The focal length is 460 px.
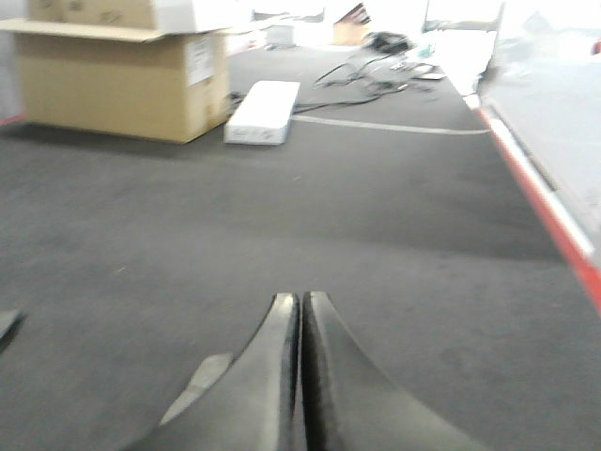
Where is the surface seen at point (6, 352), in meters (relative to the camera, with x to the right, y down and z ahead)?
(-0.302, 0.145, 0.479)

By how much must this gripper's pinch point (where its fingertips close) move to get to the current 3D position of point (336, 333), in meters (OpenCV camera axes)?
(0.007, -0.005, -0.025)

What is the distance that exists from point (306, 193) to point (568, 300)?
46.8cm

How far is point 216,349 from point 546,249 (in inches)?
21.04

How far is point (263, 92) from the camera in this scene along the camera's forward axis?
147.6cm

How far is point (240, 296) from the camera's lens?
0.58 m

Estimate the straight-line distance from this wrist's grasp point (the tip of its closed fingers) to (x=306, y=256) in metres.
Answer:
0.56

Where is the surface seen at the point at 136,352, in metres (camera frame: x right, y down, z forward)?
(-0.171, 0.148, 0.487)

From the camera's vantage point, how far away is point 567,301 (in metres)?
0.61

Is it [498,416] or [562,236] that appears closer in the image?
[498,416]

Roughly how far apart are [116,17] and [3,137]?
1.308 feet

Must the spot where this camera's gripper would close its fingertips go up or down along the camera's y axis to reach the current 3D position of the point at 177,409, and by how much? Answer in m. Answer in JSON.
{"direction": "down", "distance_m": 0.149}

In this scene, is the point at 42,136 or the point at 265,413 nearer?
the point at 265,413

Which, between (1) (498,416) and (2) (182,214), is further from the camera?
(2) (182,214)

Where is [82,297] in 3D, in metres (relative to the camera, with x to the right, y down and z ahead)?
(-0.266, 0.105, 0.568)

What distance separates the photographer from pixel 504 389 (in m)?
0.46

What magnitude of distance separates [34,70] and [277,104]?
619 mm

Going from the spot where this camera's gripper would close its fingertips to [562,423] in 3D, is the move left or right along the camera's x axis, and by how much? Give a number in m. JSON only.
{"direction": "right", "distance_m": 0.239}

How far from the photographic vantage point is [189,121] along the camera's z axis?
1116mm

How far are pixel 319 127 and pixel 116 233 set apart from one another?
752 mm

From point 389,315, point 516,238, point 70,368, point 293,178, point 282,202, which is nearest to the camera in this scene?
point 70,368

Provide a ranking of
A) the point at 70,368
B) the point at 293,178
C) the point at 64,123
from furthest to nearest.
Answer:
the point at 64,123, the point at 293,178, the point at 70,368

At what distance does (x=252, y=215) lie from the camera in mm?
794

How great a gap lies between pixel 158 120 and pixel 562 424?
99.7 centimetres

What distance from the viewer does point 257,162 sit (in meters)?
1.04

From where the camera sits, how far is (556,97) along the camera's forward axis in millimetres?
997

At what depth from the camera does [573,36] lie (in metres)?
0.94
